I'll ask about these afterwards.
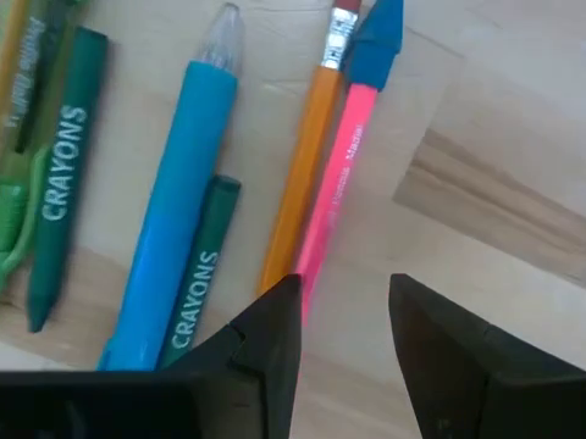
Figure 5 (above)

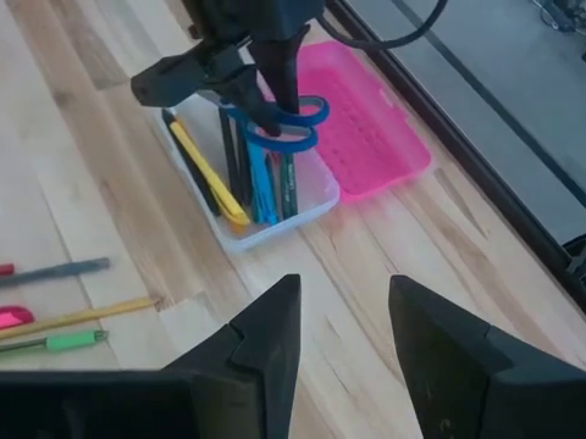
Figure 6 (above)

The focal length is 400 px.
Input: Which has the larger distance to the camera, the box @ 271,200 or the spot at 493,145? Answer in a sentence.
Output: Looking at the box @ 271,200 and the spot at 493,145, the one further back is the spot at 493,145.
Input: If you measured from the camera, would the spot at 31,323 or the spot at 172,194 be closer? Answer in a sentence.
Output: Comparing the spot at 31,323 and the spot at 172,194, the smaller distance from the camera belongs to the spot at 31,323.
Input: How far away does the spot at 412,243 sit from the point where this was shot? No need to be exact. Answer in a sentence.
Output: Seen from the camera, the spot at 412,243 lies at a depth of 0.44 metres.
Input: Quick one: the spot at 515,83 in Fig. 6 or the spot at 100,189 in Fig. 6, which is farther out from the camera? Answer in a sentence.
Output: Between the spot at 100,189 in Fig. 6 and the spot at 515,83 in Fig. 6, the one lying at greater depth is the spot at 515,83 in Fig. 6.
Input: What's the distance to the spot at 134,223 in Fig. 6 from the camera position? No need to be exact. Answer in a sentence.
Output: The camera sees the spot at 134,223 in Fig. 6 at a depth of 0.39 metres.
